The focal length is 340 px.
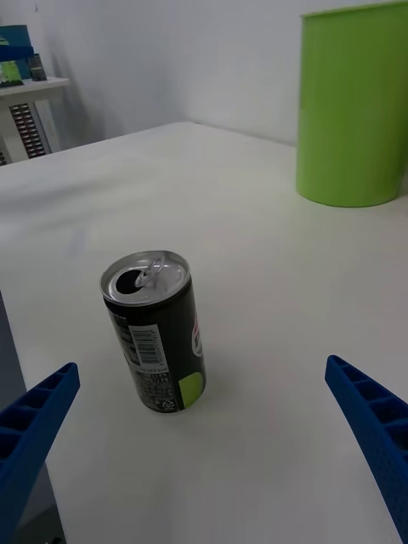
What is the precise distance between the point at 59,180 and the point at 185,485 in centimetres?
63.7

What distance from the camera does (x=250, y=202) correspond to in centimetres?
49.6

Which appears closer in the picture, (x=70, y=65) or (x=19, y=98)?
(x=19, y=98)

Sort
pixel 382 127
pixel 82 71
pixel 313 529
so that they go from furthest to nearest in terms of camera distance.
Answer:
pixel 82 71
pixel 382 127
pixel 313 529

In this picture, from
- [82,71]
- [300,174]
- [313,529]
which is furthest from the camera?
[82,71]

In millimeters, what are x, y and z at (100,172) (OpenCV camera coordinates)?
(-204, -208, 681)

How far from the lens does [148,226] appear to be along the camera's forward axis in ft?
1.53

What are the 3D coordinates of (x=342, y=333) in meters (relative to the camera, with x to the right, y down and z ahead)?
(0.117, 0.049, 0.274)

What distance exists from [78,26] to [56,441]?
66.54 inches

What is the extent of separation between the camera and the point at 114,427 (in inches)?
8.88

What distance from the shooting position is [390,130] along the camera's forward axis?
1.289 ft

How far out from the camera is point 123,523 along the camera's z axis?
0.590 ft

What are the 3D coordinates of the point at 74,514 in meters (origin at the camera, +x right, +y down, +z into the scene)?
(-0.071, 0.135, 0.185)

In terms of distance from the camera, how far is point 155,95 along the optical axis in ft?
3.58

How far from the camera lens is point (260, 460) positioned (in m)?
0.20

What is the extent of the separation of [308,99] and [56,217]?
402 millimetres

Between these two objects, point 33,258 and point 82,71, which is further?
point 82,71

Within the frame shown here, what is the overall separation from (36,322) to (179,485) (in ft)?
0.69

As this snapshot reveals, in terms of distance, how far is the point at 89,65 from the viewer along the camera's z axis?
145.0 cm

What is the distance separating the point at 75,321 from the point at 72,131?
213.8cm

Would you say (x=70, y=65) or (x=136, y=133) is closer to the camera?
(x=136, y=133)

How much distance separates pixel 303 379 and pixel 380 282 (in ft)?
0.47

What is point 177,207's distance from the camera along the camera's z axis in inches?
19.98
